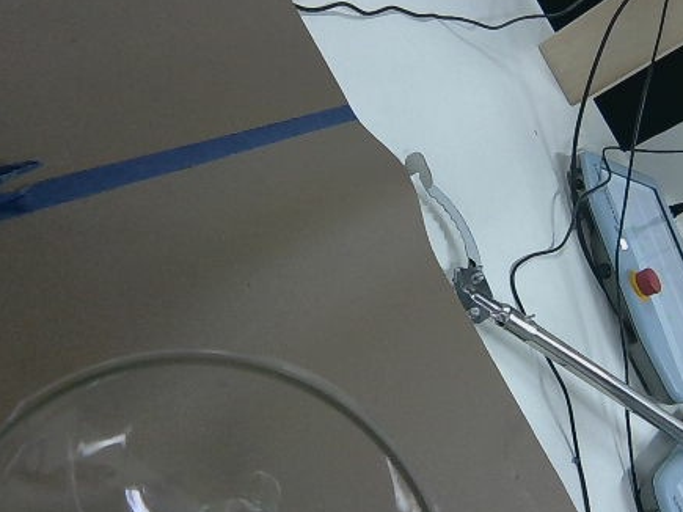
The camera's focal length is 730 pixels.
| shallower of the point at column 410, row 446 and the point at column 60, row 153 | the point at column 60, row 153 |
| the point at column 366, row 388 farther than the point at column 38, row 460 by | 106 millimeters |
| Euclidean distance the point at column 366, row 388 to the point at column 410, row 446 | 34 millimeters |
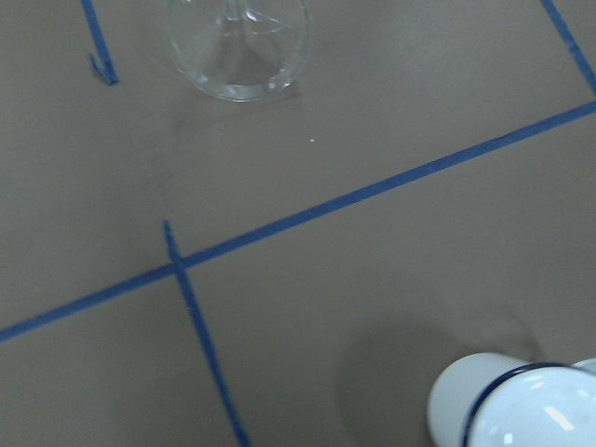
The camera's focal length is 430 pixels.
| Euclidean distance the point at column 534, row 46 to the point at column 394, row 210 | 203 millimeters |
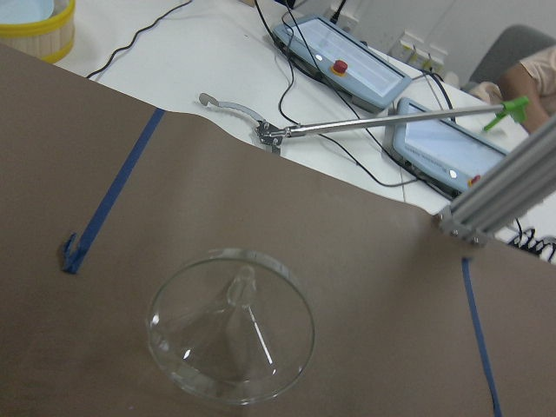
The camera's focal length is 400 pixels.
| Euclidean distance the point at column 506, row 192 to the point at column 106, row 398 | 433 millimeters |
